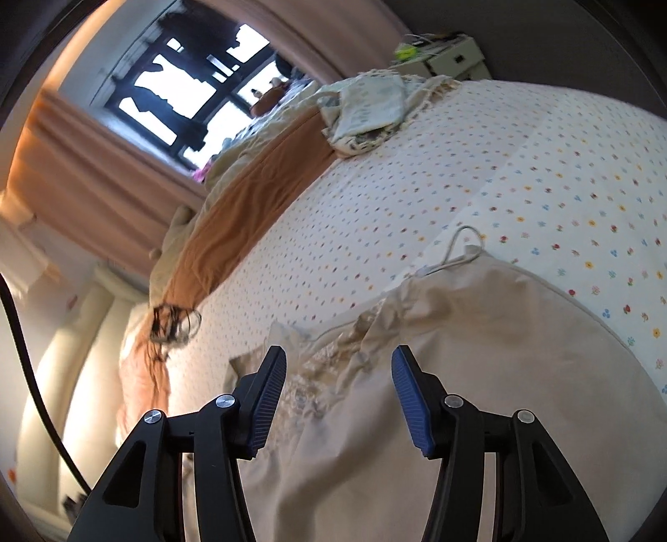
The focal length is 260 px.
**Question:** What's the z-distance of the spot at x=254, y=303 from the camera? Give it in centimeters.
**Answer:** 51.4 centimeters

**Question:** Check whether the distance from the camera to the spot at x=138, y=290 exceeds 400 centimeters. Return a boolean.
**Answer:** false

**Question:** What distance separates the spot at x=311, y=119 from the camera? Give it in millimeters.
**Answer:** 672 millimeters

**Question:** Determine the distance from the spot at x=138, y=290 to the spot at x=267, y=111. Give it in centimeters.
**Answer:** 167.6 centimeters

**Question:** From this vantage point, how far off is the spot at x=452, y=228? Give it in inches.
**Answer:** 10.0 inches

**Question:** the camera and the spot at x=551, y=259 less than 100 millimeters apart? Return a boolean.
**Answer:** false

